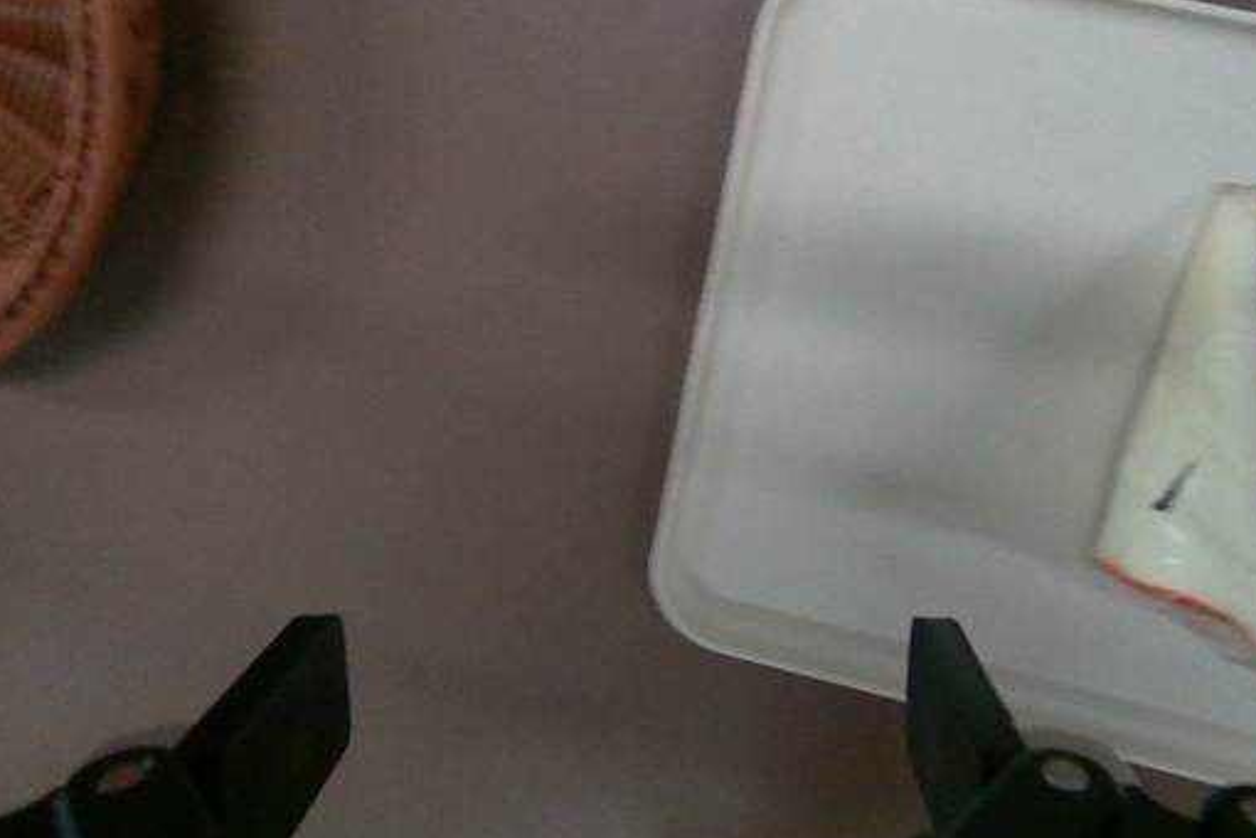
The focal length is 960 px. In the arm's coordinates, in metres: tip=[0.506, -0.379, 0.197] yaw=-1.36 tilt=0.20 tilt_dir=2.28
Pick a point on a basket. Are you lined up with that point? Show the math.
Basket: pixel (35, 13)
Spot straight below the gripper: (762, 332)
Gap right in the image ≈ -0.265 m
Gap up in the image ≈ 0.116 m
Image right, in the arm's axes = (cos(yaw), sin(yaw)) = (cos(-1.36), sin(-1.36)) = (0.209, -0.978)
Image up, in the arm's axes = (-sin(yaw), cos(yaw)) = (0.978, 0.209)
Move = gap right × image right + gap up × image up = -0.265 × (0.209, -0.978) + 0.116 × (0.978, 0.209) = (0.058, 0.283) m
New position = tip + move = (0.506, -0.379) + (0.058, 0.283) = (0.564, -0.096) m
Distance to move = √(0.058² + 0.283²) = 0.289 m
Lined up (within 0.02 m)? 0.289 ≥ 0.02, so no
